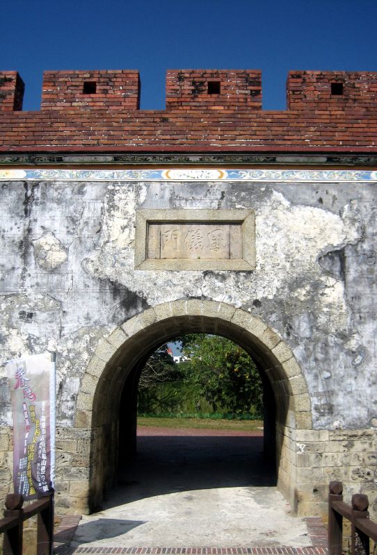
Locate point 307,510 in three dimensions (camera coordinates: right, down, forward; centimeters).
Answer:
(131, 258, 573)

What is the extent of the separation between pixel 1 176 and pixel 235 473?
574 centimetres

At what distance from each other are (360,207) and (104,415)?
417cm

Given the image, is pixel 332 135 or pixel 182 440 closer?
pixel 332 135

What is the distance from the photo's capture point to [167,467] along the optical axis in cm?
885

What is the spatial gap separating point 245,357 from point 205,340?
185 centimetres

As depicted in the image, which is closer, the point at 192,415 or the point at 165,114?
the point at 165,114

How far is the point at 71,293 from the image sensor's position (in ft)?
20.6

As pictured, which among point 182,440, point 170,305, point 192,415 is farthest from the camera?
point 192,415

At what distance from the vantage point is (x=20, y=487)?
15.1ft

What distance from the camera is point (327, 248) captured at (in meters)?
6.29

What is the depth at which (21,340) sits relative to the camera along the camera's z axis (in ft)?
20.3

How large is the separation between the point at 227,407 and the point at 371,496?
11.5m

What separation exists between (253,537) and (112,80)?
5.79 meters

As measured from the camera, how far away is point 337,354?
239 inches

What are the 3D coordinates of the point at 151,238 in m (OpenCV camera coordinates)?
(-0.46, -0.48, 6.42)

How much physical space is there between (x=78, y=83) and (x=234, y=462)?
6761 millimetres

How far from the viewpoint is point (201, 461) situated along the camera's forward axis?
9398 mm

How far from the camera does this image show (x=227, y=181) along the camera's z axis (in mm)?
6477

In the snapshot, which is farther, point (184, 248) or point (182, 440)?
point (182, 440)

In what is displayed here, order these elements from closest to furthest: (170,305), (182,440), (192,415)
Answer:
(170,305) < (182,440) < (192,415)

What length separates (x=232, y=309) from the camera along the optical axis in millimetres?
6184

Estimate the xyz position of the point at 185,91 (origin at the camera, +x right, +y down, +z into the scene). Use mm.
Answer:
(-41, -2467, 6859)
